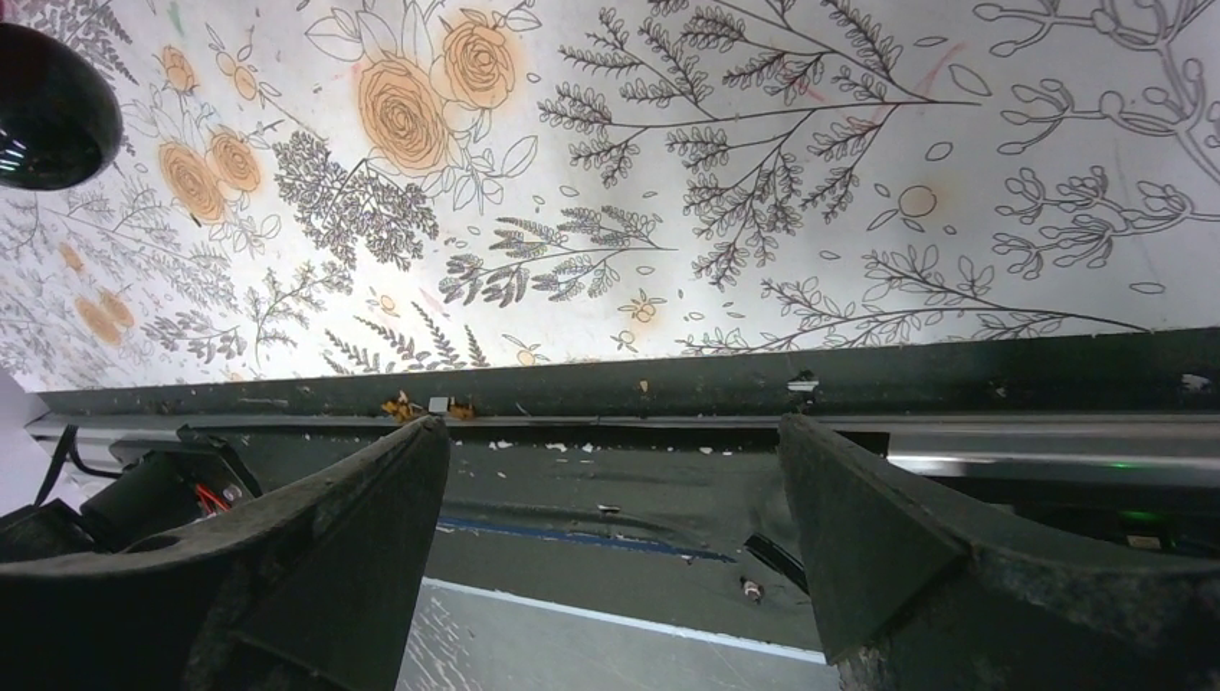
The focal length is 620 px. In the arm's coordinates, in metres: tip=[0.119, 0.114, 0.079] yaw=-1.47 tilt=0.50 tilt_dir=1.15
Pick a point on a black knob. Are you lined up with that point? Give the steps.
Black knob: at (61, 121)
Spot straight below the gripper: (713, 282)
Error right in the image ≈ -0.100 m
Error up in the image ≈ 0.069 m
Image right, in the arm's axes = (cos(yaw), sin(yaw)) = (cos(-1.47), sin(-1.47)) = (0.101, -0.995)
Image up, in the arm's axes = (-sin(yaw), cos(yaw)) = (0.995, 0.101)
Move = error right × image right + error up × image up = -0.100 × (0.101, -0.995) + 0.069 × (0.995, 0.101) = (0.059, 0.106) m
New position = tip + move = (0.119, 0.114) + (0.059, 0.106) = (0.178, 0.220) m
Length of the move = √(0.059² + 0.106²) = 0.121 m
Lined up (within 0.02 m)? 0.121 ≥ 0.02, so no
